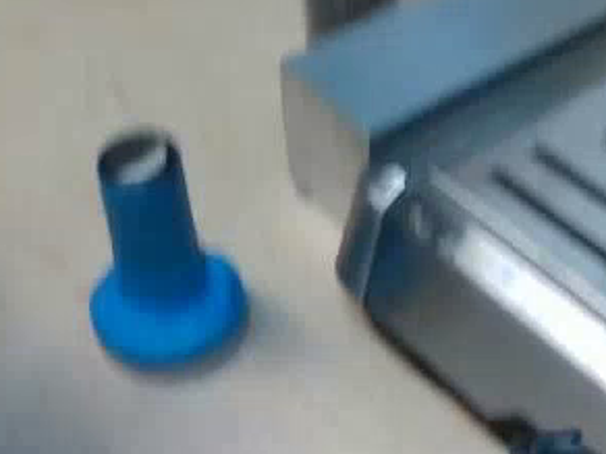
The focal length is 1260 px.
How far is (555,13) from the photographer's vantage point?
0.434 m

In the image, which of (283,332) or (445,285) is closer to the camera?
(445,285)

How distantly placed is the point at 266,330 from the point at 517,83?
11.1 centimetres

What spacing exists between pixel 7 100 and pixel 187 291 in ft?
0.530

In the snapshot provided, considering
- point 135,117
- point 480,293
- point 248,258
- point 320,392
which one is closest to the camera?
point 480,293

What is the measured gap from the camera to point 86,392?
0.392 metres

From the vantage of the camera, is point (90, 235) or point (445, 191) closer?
point (445, 191)

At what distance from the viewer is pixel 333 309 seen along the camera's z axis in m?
0.412

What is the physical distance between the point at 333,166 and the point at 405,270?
0.065m

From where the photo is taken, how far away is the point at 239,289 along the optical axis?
1.330 ft

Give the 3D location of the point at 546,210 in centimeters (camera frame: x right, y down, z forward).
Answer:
(6.7, -0.4, 35.7)

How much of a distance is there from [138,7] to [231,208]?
0.141 meters

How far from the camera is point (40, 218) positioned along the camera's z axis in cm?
45.4

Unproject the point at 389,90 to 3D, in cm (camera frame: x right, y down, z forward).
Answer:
(2.7, -4.4, 41.0)

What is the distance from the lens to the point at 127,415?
1.262 ft

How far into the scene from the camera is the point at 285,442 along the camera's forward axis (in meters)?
0.374

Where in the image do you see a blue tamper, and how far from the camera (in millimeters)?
(162, 266), 379 millimeters

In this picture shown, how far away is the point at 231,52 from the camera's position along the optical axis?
0.520 m
